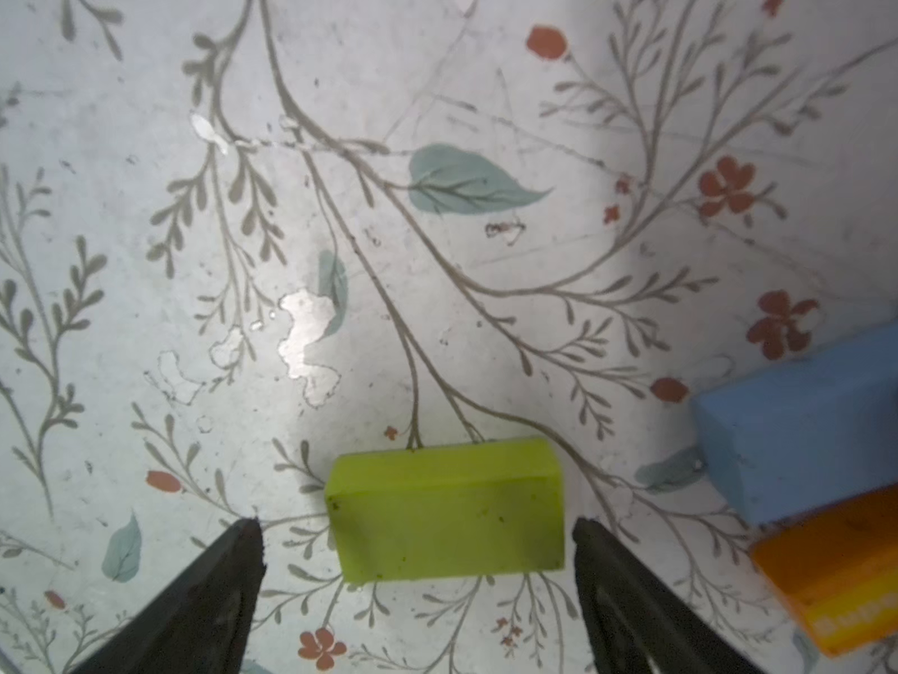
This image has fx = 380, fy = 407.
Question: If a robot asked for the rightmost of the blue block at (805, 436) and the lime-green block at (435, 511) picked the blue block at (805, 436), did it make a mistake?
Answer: no

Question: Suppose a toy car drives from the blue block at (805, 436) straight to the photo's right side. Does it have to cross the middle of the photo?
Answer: no

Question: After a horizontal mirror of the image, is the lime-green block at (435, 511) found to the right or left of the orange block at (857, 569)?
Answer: right

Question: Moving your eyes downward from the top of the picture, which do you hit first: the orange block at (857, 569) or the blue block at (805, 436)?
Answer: the blue block

